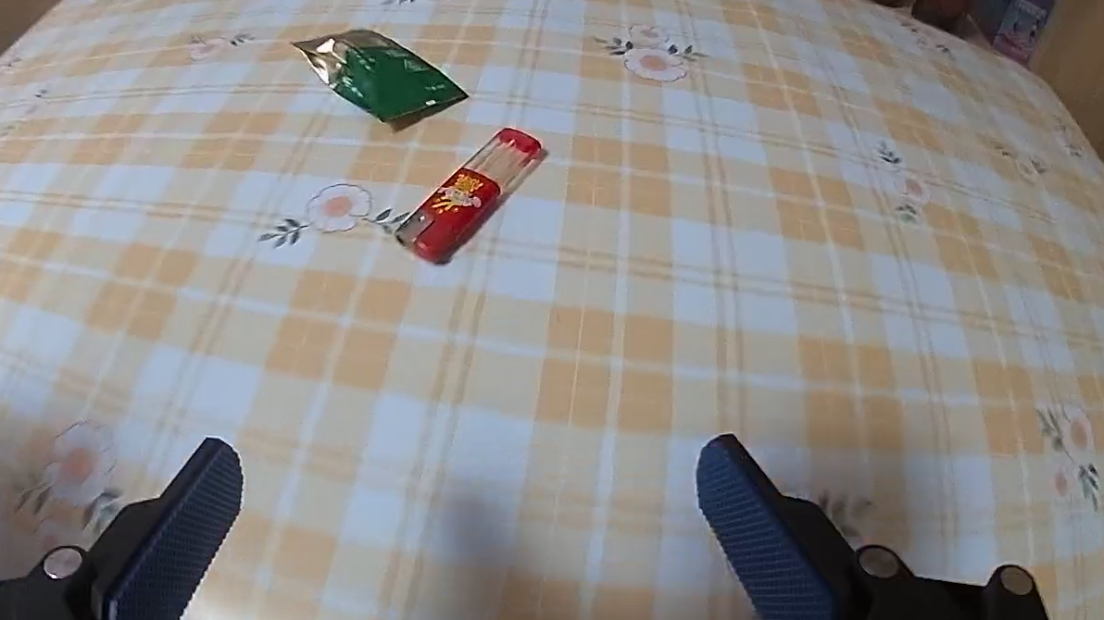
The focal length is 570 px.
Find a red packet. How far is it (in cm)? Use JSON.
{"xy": [470, 197], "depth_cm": 24.4}
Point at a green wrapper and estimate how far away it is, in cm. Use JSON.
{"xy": [382, 75], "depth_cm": 29.3}
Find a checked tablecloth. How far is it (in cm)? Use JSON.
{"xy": [748, 285], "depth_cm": 22.4}
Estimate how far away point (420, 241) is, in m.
0.23
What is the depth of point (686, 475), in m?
0.18
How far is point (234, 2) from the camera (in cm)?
40.8
